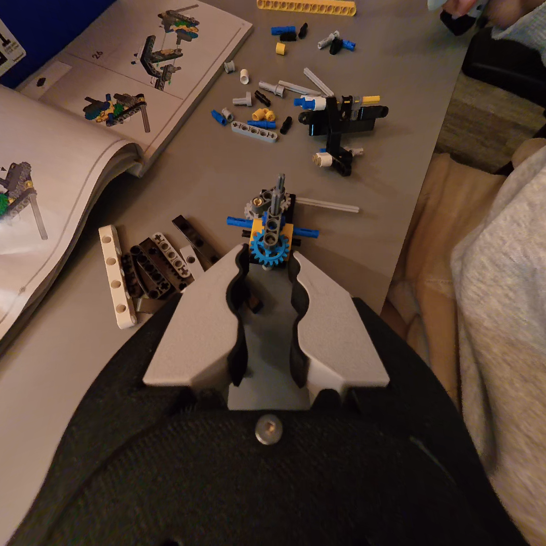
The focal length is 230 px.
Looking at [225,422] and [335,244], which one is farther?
[335,244]

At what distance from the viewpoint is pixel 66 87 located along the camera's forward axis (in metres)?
0.186

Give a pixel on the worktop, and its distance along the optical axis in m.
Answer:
[399, 74], 0.223 m

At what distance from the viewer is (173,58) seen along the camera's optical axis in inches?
8.05

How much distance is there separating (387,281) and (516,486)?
12.3cm

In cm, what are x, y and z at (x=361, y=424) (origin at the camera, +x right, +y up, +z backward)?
(2.0, -3.4, -5.1)

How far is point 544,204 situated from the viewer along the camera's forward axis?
131mm

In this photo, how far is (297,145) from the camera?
191mm

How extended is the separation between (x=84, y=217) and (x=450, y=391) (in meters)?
0.268

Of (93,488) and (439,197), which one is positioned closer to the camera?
(93,488)

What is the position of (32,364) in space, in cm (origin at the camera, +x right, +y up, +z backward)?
(-14.0, -5.3, -13.4)

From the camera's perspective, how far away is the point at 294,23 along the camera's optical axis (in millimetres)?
233

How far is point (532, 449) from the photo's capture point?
118 millimetres

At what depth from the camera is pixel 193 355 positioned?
7.0 cm

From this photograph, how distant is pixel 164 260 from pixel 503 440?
22.4 cm

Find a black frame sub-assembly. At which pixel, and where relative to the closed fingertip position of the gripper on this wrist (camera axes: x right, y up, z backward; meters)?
[339,121], offset (0.048, 0.093, -0.010)

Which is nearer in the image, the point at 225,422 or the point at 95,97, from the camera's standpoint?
the point at 225,422

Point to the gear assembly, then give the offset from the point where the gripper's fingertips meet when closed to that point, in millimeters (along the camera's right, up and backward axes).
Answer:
[270,233], offset (-1, 6, 34)

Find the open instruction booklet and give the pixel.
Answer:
(88, 118)

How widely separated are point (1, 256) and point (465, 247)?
315 mm

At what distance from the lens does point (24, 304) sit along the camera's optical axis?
0.134 metres
